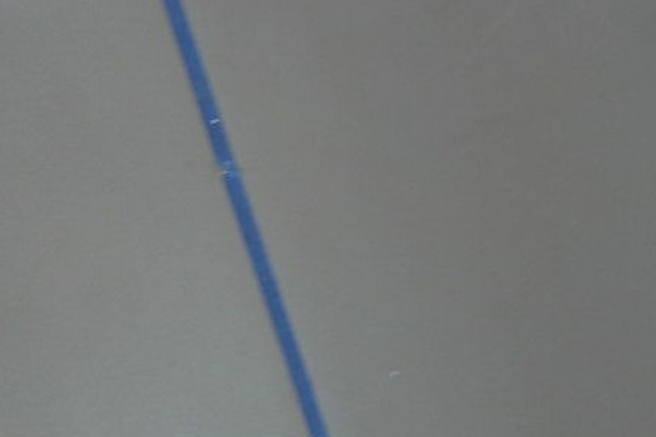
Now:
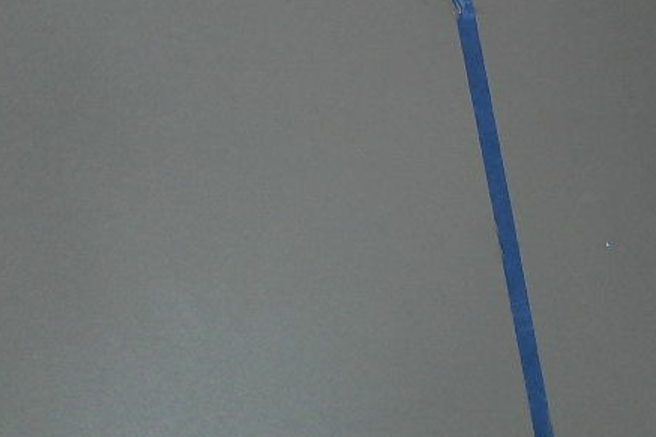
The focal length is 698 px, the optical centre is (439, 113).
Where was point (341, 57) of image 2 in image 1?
[120, 227]
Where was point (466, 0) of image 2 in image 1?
[229, 161]
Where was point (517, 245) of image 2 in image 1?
[309, 382]
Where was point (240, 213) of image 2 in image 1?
[45, 385]
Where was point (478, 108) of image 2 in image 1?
[255, 259]
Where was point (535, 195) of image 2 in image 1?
[320, 333]
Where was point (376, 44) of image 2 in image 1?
[150, 210]
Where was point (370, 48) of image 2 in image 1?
[145, 215]
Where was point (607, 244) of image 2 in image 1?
[394, 370]
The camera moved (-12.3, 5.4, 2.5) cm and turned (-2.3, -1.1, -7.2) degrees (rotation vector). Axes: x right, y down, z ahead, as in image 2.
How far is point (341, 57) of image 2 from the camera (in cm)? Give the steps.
In image 1: (120, 227)
Lens distortion: small
Without the rotation = (120, 227) rotated by (2.3, 1.1, 7.2) degrees = (128, 158)
Parallax in x = 128 - 341 = -213 px
Pixels from centre = 128 - 439 = -311 px
Depth = (focal length × move right - pixels from centre × move ahead) / parallax = (698 × (-12.3) - (-311) × 2.5) / (-213) = (-8585.4 - (-777.5)) / (-213) = -7807.9 / (-213) = 36.7 cm
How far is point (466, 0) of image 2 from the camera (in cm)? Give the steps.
In image 1: (229, 161)
Lens distortion: small
Without the rotation = (229, 161) rotated by (2.3, 1.1, 7.2) degrees = (241, 107)
Parallax in x = 241 - 466 = -225 px
Pixels from centre = 241 - 439 = -198 px
Depth = (focal length × move right - pixels from centre × move ahead) / parallax = (698 × (-12.3) - (-198) × 2.5) / (-225) = (-8585.4 - (-495)) / (-225) = -8090.4 / (-225) = 36.0 cm
